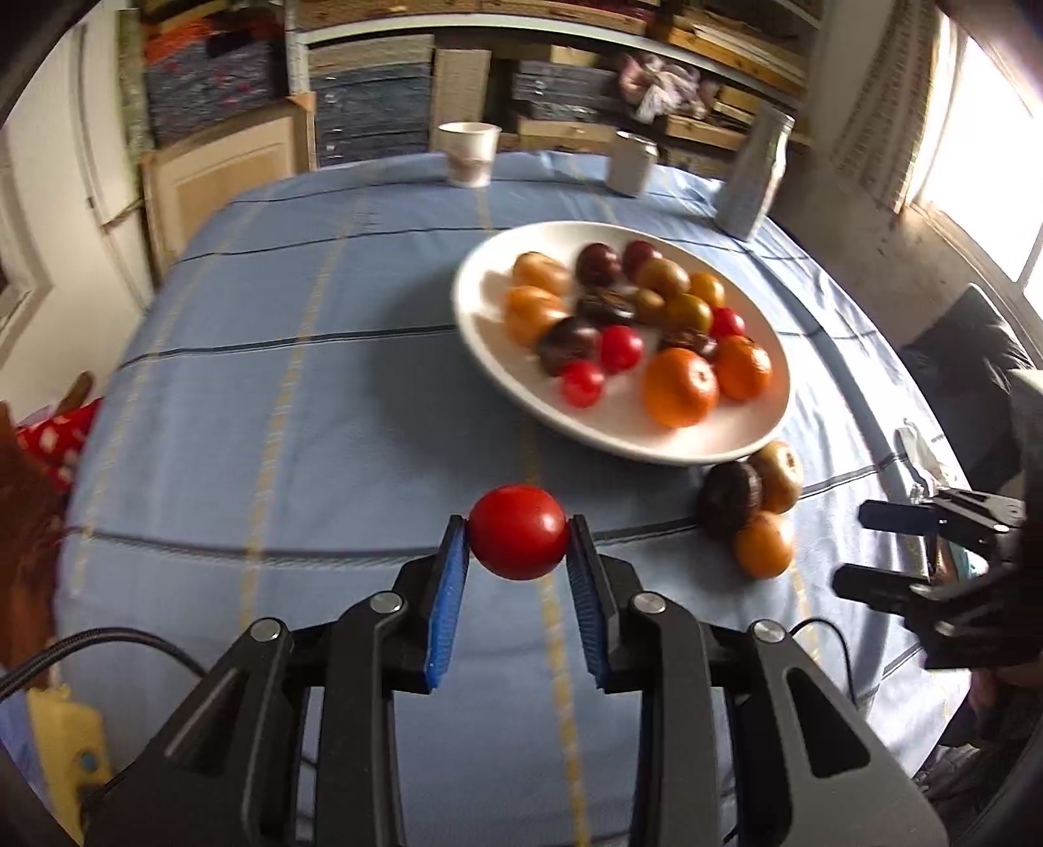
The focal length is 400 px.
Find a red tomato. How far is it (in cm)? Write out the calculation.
Location: (515, 528)
Edges: (467, 532), (568, 532)
Span in the image = 568 - 467 = 101 px
True span ~ 2.9 cm
Depth = focal length * true span / span in the image = 400 * 2.9 / 101 = 11.5 cm
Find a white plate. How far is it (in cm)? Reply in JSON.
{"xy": [617, 425], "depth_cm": 23.2}
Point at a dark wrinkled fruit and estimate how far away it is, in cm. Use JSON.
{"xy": [729, 495], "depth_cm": 18.9}
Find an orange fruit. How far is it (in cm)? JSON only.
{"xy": [678, 378], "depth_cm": 20.9}
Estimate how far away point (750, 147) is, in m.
0.362
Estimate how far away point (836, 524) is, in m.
0.214
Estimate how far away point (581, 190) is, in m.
0.479
